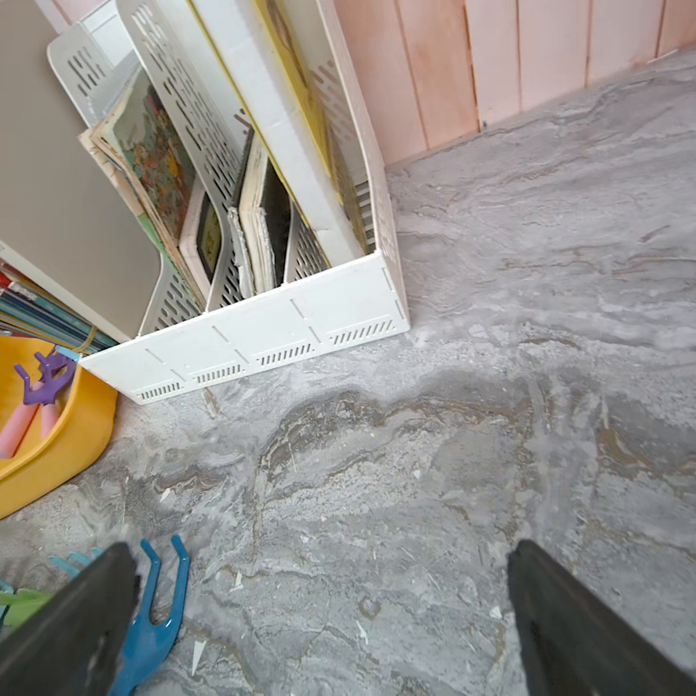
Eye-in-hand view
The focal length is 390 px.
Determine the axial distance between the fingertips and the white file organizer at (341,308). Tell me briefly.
About 25.4 cm along the axis.
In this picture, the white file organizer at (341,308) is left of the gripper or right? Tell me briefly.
I'd say right.
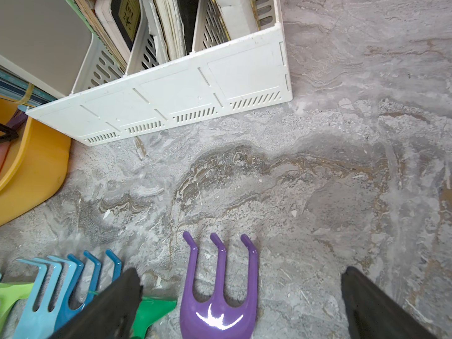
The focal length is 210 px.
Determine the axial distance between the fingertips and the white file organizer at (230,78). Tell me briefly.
About 17.2 cm along the axis.
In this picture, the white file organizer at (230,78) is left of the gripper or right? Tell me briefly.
I'd say left.
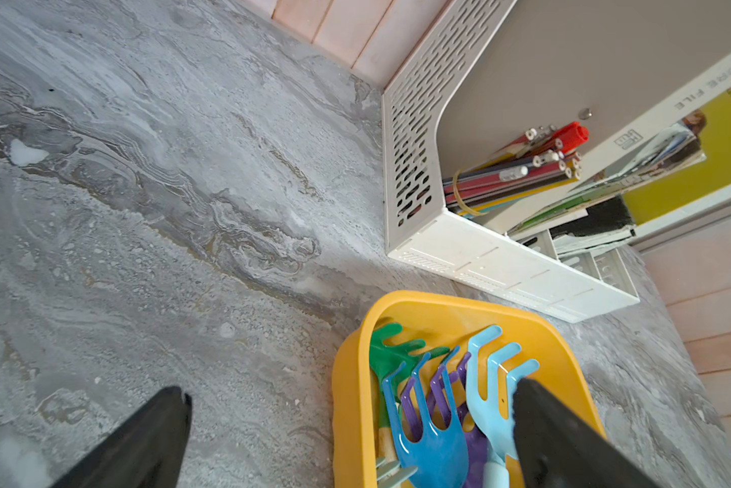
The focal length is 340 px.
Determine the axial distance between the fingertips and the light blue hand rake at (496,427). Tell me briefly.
About 9.2 cm along the axis.
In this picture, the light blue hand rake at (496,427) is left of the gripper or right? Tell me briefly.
I'd say right.
